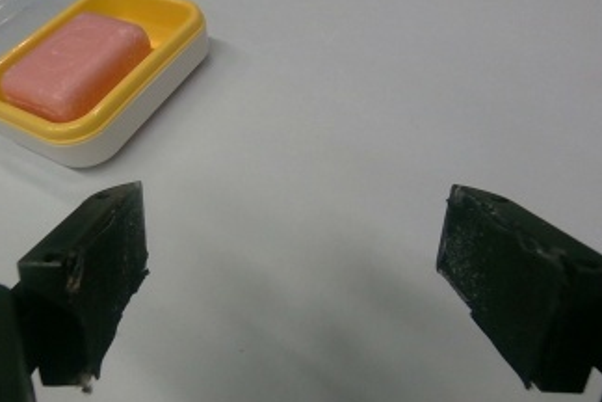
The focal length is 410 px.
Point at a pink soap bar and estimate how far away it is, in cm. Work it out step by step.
Location: (78, 64)
Endpoints: (26, 108), (131, 22)
Size in pixels = sqrt((131 - 26)^2 + (108 - 22)^2) = 136 px
Real size ≈ 7.8 cm
Distance = focal length * real size / size in pixels = 410 * 7.8 / 136 = 23.5 cm
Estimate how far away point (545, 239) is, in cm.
7.0
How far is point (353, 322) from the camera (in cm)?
17.0
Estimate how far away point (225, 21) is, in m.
0.305
